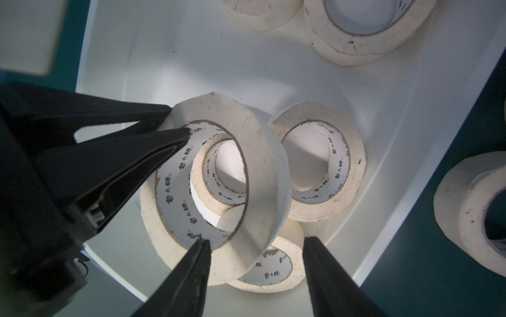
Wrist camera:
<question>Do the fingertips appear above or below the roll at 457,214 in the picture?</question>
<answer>Below.</answer>
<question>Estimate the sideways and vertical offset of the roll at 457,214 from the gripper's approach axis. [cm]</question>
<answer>Right: 21.5 cm, down: 4.8 cm.</answer>
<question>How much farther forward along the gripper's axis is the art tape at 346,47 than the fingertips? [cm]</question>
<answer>Approximately 14.6 cm.</answer>
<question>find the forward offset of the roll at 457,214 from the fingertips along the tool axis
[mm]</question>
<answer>Approximately 79 mm.</answer>
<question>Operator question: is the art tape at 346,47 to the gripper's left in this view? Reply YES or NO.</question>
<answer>NO.</answer>
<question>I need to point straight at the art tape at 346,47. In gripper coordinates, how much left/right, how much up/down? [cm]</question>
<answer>Right: 9.6 cm, up: 9.8 cm.</answer>
